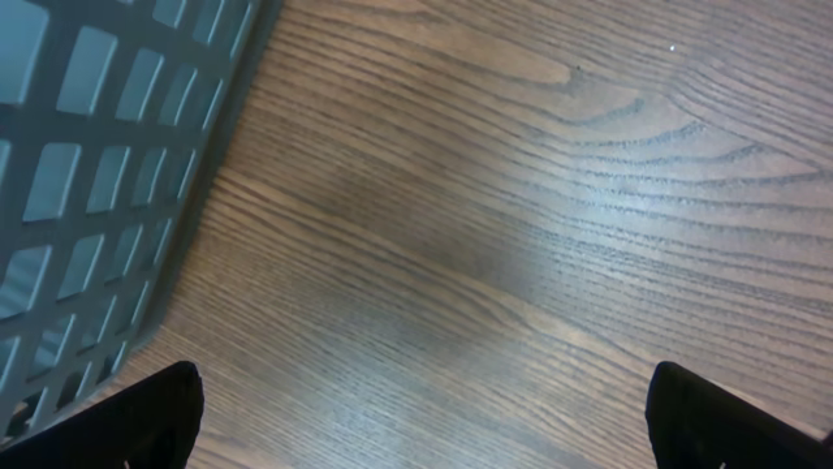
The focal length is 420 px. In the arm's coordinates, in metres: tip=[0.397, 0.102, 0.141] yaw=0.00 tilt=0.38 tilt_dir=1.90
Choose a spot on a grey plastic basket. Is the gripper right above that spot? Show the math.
Grey plastic basket: pixel (125, 73)
Spot straight below the gripper: (450, 270)
Error right in the image ≈ -0.105 m
Error up in the image ≈ 0.083 m
Image right, in the arm's axes = (cos(yaw), sin(yaw)) = (cos(0.00), sin(0.00)) = (1.000, 0.000)
Image up, in the arm's axes = (-sin(yaw), cos(yaw)) = (0.000, 1.000)
Move = error right × image right + error up × image up = -0.105 × (1.000, 0.000) + 0.083 × (0.000, 1.000) = (-0.105, 0.083) m
New position = tip + move = (0.397, 0.102) + (-0.105, 0.083) = (0.292, 0.185) m
Length of the move = √((-0.105)² + 0.083²) = 0.134 m
Lined up (within 0.02 m)? 0.134 ≥ 0.02, so no
